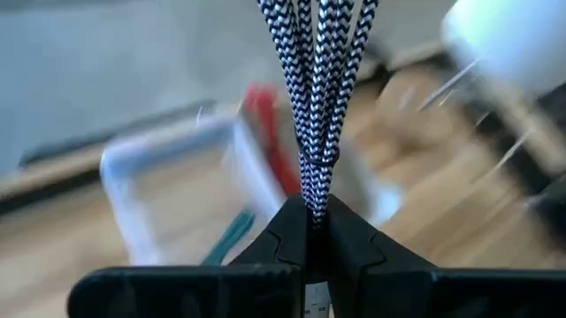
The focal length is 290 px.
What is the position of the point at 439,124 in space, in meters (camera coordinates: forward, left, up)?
(0.474, -0.256, 0.063)

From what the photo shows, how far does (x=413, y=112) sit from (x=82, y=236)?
0.49m

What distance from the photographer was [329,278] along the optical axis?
3.22 inches

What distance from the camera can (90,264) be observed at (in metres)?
0.30

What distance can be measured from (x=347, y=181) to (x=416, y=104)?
187mm

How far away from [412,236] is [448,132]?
18.9 centimetres

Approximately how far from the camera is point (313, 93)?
0.232ft

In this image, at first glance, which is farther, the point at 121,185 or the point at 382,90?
the point at 382,90

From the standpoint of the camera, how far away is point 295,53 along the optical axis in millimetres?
68

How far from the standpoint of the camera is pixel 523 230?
19.09 inches

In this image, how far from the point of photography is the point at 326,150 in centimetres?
7.9

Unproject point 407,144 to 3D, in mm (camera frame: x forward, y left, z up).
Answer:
(481, -205, 29)

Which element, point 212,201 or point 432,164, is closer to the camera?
point 212,201

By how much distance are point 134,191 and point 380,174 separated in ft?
1.13

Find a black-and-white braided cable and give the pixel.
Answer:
(318, 88)

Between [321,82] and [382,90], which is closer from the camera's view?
[321,82]

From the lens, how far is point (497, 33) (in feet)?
1.01

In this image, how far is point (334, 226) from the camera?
7.7 centimetres
